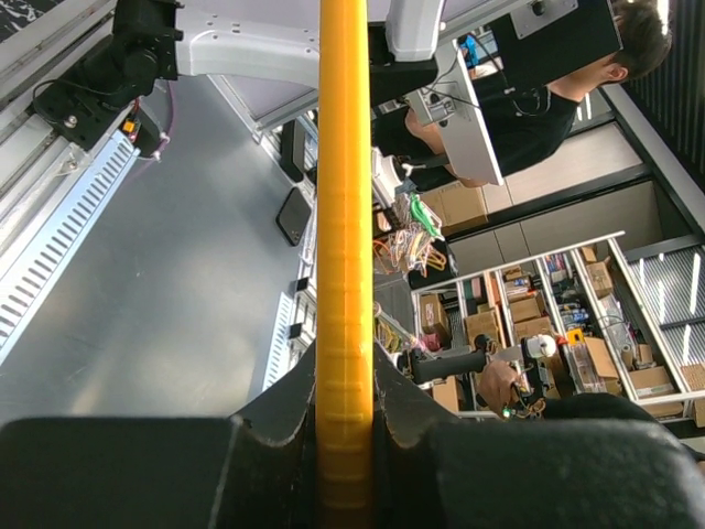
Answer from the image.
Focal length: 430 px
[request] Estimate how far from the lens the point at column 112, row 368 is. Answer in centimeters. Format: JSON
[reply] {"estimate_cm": 45.5}
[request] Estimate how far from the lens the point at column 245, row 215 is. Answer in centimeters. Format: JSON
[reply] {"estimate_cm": 74.9}
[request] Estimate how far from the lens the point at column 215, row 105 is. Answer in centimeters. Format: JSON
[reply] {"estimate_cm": 76.3}
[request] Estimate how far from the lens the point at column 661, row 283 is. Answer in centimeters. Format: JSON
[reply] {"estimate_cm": 381.6}
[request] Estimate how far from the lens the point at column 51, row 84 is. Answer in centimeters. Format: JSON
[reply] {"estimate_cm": 47.1}
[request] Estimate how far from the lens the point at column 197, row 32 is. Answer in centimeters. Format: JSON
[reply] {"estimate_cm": 47.2}
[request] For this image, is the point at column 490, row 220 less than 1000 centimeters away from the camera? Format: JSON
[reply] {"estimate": true}
